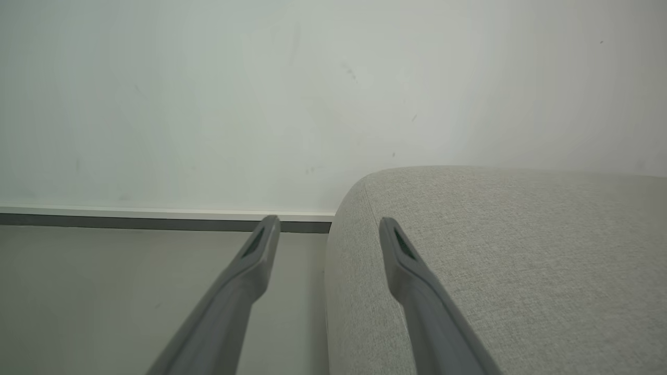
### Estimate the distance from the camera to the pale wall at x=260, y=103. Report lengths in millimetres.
532 mm.

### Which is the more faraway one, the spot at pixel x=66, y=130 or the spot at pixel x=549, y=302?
The spot at pixel x=66, y=130.

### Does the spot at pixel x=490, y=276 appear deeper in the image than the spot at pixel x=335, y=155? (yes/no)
No.

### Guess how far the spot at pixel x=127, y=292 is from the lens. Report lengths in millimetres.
523 mm.

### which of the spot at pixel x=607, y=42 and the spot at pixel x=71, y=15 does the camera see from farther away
The spot at pixel x=607, y=42.

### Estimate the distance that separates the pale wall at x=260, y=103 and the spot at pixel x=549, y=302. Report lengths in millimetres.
551 mm.

